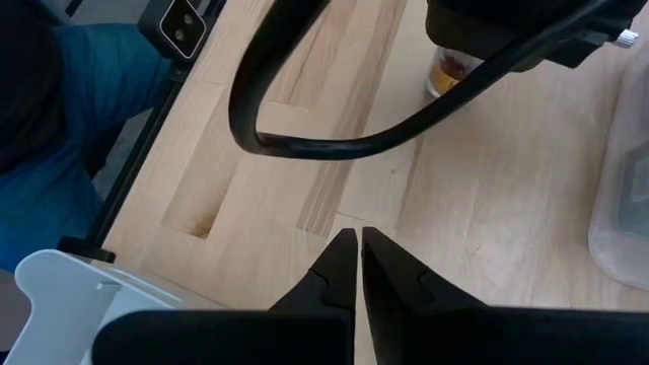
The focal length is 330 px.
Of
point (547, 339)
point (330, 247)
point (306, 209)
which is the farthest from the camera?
point (306, 209)

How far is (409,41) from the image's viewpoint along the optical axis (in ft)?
0.937

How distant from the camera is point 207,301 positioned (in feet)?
0.788

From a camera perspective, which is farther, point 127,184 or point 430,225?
point 127,184

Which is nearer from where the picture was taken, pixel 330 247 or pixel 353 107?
pixel 330 247

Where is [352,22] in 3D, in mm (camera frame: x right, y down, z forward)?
(25, -149, 303)

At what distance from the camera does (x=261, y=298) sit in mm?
239

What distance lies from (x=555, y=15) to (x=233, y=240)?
23.3 cm

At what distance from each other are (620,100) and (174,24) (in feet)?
1.185

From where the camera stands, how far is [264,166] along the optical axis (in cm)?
27.2

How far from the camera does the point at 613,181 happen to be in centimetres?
22.0

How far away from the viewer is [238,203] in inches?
10.49

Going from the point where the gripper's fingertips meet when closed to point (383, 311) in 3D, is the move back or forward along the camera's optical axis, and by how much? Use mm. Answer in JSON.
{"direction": "back", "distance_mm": 33}

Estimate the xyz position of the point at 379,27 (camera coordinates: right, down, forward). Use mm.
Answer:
(49, -141, 296)

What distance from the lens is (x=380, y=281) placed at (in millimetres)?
78

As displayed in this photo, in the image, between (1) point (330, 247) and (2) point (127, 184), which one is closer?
(1) point (330, 247)

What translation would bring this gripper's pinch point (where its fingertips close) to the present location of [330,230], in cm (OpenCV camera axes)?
(-0.7, 1.7, 13.7)

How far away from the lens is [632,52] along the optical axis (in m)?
0.248

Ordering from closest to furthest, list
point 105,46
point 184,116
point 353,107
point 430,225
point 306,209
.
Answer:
1. point 430,225
2. point 306,209
3. point 353,107
4. point 184,116
5. point 105,46

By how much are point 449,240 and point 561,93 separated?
144 millimetres

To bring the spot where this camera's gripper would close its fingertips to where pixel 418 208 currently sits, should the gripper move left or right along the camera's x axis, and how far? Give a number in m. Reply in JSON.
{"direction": "right", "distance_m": 0.057}

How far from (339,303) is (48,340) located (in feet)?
0.865

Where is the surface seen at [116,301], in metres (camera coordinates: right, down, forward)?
(-0.168, 0.095, 0.260)

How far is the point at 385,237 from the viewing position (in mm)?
96

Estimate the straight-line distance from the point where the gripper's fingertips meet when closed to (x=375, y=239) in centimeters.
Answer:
1.6

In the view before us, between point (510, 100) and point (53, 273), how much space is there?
34.4 cm

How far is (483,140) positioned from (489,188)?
0.124 ft
